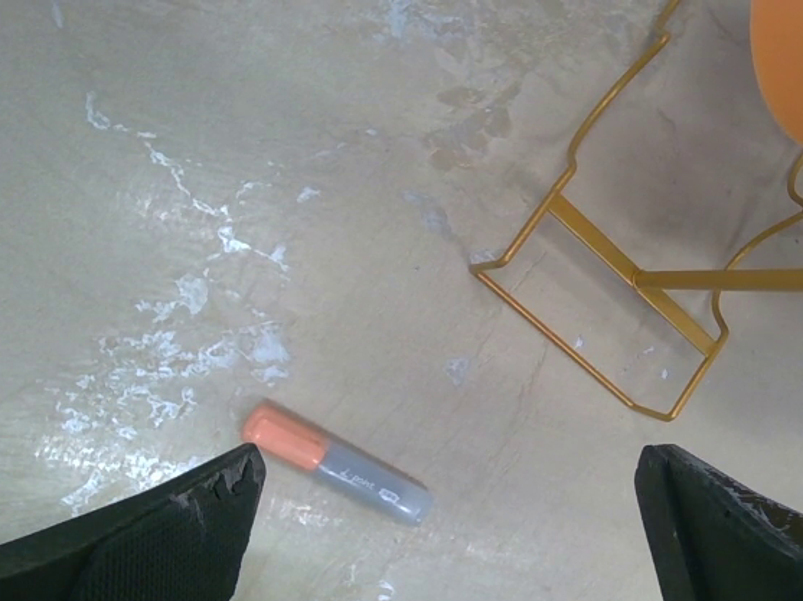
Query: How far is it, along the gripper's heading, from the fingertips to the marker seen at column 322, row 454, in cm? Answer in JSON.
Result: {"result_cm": 11.0}
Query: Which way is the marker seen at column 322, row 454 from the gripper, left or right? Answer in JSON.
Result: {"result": "left"}
